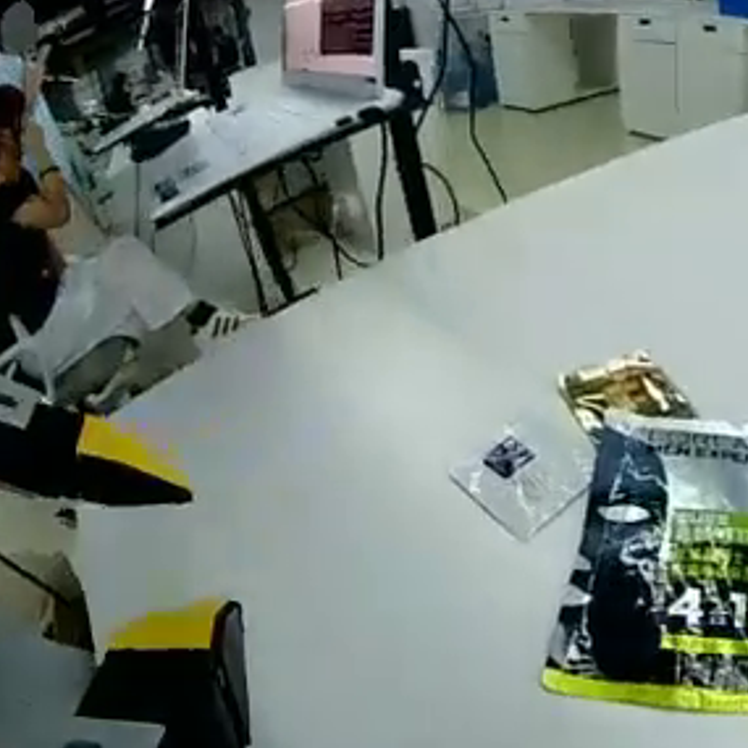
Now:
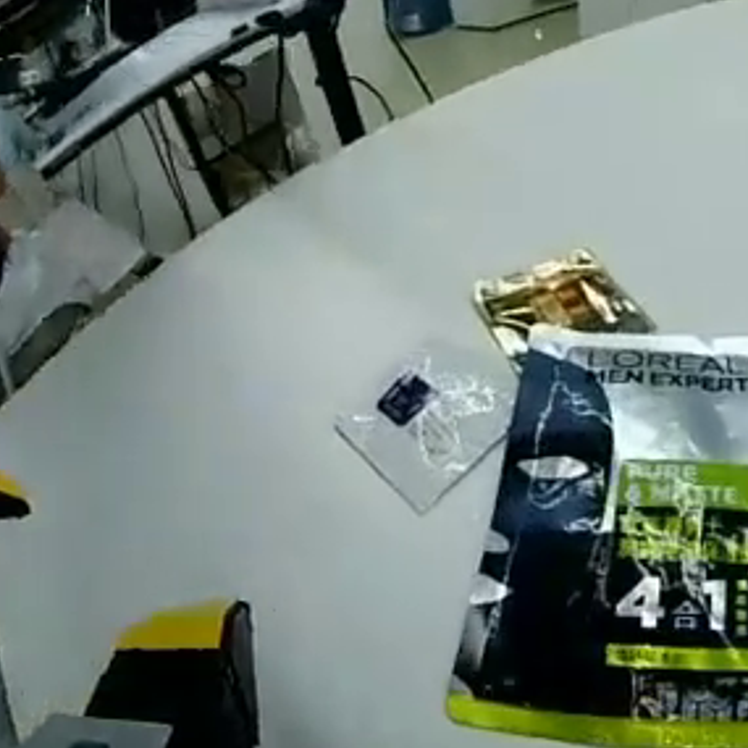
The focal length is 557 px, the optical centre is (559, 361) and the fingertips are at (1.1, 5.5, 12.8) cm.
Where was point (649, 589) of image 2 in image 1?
[692, 597]
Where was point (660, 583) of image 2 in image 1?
[700, 594]
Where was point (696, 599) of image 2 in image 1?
[725, 605]
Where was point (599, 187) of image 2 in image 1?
[654, 297]
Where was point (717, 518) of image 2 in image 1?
[742, 551]
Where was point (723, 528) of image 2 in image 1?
[745, 559]
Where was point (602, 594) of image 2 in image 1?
[659, 601]
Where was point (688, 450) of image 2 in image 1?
[722, 503]
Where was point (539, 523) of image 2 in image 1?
[613, 551]
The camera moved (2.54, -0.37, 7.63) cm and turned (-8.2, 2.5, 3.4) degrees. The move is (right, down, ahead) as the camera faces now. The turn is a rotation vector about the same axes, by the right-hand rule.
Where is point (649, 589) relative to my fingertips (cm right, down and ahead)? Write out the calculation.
In image 1: (692, 597)
Lens distortion: too large to triangulate
Depth ≈ 16.2 cm
Right of the camera ≈ 2.8 cm
Down from the camera ≈ 7.1 cm
From the fingertips = (right, down, depth) - fingertips = (2.8, 7.1, 16.2) - (1.1, 5.5, 12.8) = (1.7, 1.6, 3.4) cm
Would the fingertips close on that exact spot? no
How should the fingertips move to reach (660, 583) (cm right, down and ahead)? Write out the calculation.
In image 1: (700, 594)
Lens distortion: too large to triangulate
Depth ≈ 16.3 cm
Right of the camera ≈ 3.2 cm
Down from the camera ≈ 7.0 cm
From the fingertips = (right, down, depth) - fingertips = (3.2, 7.0, 16.3) - (1.1, 5.5, 12.8) = (2.1, 1.5, 3.5) cm
Would the fingertips close on that exact spot? no
